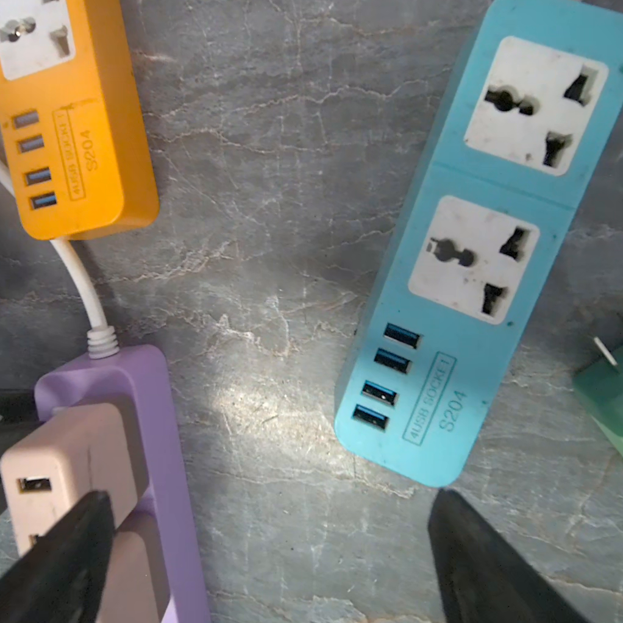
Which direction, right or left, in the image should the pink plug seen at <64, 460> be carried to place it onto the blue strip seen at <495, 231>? Right.
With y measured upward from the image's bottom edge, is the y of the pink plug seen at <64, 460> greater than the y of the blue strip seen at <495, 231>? No.
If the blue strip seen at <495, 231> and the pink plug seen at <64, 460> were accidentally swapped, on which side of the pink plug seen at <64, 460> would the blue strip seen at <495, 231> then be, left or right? Left.
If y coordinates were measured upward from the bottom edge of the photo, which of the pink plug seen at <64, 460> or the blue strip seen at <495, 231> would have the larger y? The blue strip.
